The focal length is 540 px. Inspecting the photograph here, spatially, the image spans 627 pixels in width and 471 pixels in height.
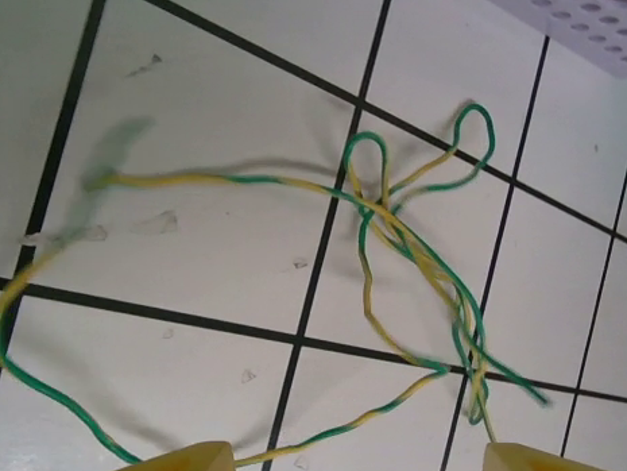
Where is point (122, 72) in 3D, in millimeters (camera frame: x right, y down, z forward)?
(-61, -52, 178)

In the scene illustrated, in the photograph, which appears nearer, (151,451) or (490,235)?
(151,451)

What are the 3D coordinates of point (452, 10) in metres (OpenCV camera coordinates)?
(0.063, -0.102, 0.245)

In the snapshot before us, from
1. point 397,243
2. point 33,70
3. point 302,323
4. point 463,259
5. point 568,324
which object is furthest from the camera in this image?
point 568,324

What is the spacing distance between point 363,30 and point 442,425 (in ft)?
0.610

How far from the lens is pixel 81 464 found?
176 millimetres

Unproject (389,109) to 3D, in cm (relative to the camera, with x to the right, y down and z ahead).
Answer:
(3.3, -5.3, 23.0)

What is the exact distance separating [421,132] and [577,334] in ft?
0.543

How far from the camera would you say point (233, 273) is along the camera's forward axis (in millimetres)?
199

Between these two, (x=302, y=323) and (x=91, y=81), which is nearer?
(x=91, y=81)

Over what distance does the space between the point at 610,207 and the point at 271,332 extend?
0.758 ft

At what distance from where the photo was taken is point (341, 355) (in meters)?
0.224

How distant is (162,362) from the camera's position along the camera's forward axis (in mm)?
188

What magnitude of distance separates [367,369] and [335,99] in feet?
0.376

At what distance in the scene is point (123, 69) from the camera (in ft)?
0.585

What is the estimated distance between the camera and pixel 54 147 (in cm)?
17.0

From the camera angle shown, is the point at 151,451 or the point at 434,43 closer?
the point at 151,451

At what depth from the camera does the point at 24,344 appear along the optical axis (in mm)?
167

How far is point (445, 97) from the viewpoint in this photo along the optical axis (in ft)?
0.804

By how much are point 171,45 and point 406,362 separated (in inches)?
6.35

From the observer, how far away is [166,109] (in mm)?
185

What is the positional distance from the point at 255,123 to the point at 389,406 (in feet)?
0.446

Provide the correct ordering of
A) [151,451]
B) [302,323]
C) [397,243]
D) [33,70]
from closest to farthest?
[33,70], [151,451], [302,323], [397,243]
